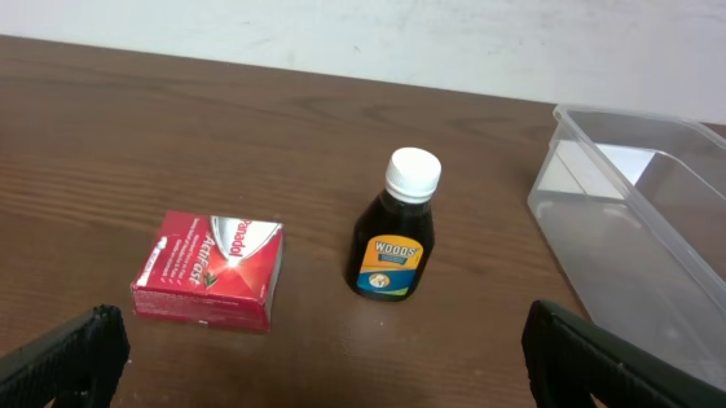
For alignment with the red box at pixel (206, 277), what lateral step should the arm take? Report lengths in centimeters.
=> 6.7 centimeters left, more or less.
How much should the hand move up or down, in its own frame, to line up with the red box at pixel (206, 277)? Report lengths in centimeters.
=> For the arm to point straight at the red box at pixel (206, 277), its up/down shift in the gripper's own frame is 10.0 centimeters down.
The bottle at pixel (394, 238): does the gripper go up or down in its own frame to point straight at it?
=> For pointing at the bottle at pixel (394, 238), the required vertical shift in the end effector's frame is down.
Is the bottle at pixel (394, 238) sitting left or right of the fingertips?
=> Pretty sure it's right.
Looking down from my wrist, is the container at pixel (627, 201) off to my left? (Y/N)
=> N
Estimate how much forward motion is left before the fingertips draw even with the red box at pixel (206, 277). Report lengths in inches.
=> Roughly 5.4 inches ahead of the tips.
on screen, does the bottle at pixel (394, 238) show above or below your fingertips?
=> The bottle at pixel (394, 238) appears above the fingertips in the frame.
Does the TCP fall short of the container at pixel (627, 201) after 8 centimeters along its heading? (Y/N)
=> Y
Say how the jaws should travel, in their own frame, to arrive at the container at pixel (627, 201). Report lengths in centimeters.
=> Go 20.7 centimeters right, 6.4 centimeters down and 17.0 centimeters forward.
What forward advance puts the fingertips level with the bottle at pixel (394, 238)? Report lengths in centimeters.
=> 14.8 centimeters.
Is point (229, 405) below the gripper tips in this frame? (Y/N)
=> Y.
